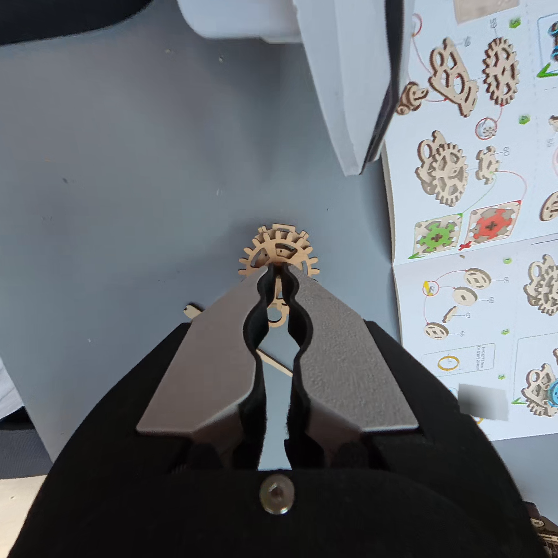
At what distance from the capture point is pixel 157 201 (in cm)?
18.2

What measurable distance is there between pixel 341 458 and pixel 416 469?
15 mm

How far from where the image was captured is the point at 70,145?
176 millimetres

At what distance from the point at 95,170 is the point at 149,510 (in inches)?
7.46

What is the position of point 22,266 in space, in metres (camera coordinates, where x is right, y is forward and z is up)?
(-0.174, 0.200, 0.008)

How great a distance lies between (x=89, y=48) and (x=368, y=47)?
16.4 cm

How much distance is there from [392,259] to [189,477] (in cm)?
16.2

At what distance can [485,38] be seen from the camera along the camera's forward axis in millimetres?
142

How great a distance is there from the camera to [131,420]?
6.5 centimetres

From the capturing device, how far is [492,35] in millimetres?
141

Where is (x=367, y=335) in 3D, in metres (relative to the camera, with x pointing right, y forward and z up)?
(0.027, 0.089, -0.018)

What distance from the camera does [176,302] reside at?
0.200m

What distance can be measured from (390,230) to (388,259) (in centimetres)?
1.8

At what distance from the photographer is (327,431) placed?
0.220 ft

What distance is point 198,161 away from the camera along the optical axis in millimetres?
174

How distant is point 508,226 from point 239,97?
0.166m

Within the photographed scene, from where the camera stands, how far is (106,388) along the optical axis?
22.5cm

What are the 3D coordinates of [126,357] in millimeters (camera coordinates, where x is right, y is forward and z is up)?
(-114, 216, -60)
